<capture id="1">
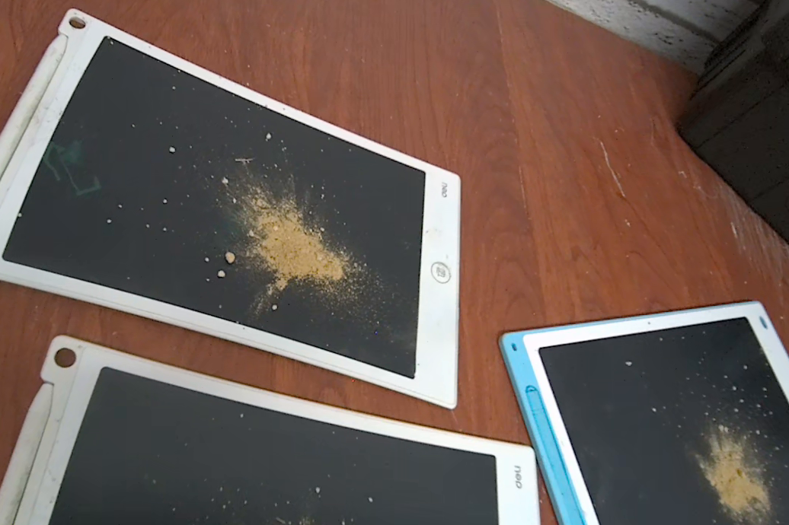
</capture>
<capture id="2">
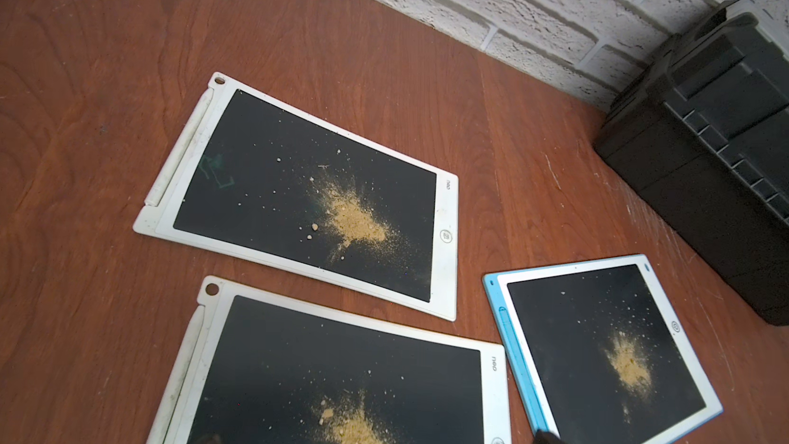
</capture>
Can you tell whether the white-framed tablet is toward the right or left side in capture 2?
left
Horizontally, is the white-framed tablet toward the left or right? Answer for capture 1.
left
